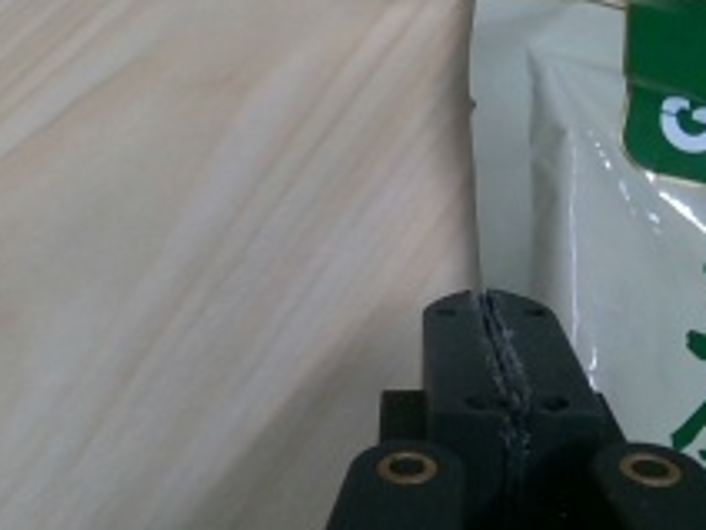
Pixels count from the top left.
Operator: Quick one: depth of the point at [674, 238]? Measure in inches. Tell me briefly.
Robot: 4.1 in from the camera.
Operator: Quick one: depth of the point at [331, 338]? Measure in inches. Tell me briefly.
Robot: Its depth is about 4.9 in.
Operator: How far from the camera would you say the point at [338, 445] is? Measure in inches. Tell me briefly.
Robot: Depth: 4.7 in.
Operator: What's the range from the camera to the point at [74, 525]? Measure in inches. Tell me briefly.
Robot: Maybe 4.5 in.
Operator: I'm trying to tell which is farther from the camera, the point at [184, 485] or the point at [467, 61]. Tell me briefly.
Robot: It would be the point at [467, 61].
